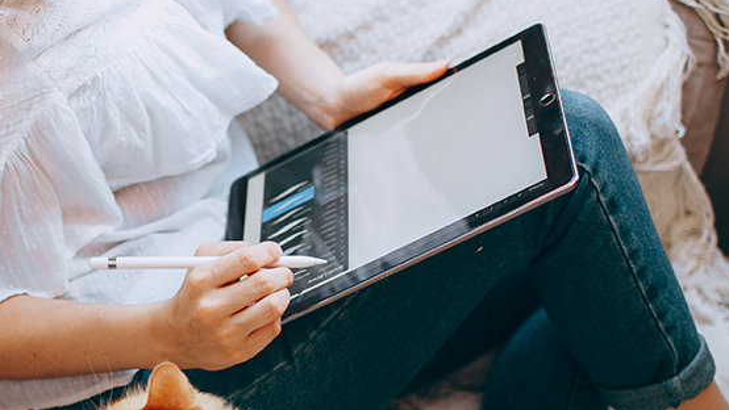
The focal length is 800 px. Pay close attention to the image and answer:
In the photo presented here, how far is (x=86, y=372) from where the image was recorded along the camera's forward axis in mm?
813

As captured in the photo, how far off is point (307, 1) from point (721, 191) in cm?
84

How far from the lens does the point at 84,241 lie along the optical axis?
0.85 metres

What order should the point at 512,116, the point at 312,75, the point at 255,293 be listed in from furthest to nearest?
1. the point at 312,75
2. the point at 512,116
3. the point at 255,293

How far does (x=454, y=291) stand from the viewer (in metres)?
0.89

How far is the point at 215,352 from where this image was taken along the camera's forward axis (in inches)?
29.0

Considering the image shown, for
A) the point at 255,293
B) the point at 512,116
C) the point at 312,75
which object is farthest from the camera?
the point at 312,75

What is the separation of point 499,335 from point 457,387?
0.09 meters

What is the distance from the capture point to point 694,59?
1184 mm

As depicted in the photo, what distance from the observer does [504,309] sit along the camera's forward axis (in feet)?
3.67

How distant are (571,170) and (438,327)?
253 mm

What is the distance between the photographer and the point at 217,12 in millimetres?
997

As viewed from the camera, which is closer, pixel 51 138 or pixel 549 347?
pixel 51 138

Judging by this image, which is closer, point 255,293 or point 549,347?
point 255,293

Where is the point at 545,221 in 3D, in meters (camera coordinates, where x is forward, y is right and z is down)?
(0.88, 0.18, 0.02)

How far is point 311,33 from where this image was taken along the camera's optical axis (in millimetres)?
1154

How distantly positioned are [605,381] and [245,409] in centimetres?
42

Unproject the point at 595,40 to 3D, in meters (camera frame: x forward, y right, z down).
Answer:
(1.13, 0.30, -0.22)

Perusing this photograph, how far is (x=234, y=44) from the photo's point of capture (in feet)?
3.59

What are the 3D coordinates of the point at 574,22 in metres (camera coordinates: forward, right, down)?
(1.14, 0.28, -0.25)

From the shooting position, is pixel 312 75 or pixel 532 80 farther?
pixel 312 75

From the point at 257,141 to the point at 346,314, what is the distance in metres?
0.42

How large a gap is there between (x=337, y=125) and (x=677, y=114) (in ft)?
1.49
